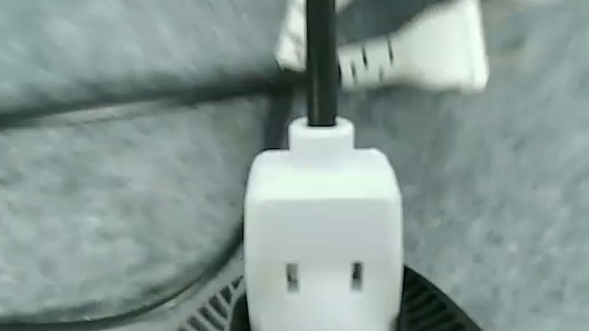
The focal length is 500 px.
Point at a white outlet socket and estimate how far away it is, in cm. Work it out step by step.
Location: (325, 224)
Edges: (244, 254), (403, 254)
Size in the image = 403 - 244 = 159 px
Real size ≈ 3.1 cm
Distance from the camera = focal length · real size / size in the image = 500 · 3.1 / 159 = 9.7 cm
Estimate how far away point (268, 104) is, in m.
0.141
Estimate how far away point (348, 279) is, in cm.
10.0
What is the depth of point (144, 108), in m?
0.137
